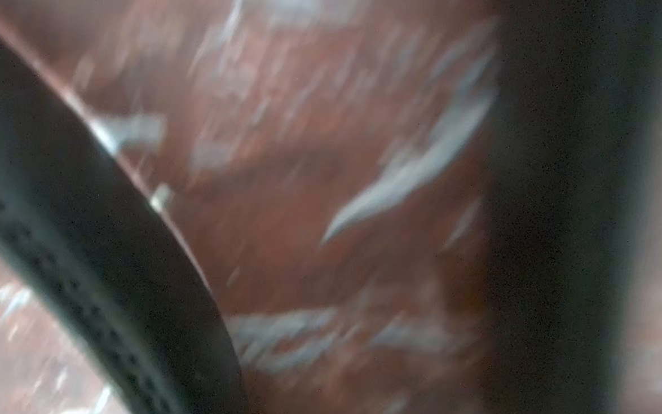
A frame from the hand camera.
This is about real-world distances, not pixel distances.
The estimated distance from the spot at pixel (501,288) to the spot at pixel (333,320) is 3.2 centimetres.
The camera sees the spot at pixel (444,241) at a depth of 7.8 centimetres.
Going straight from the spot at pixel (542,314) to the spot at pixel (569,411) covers 2.2 centimetres.
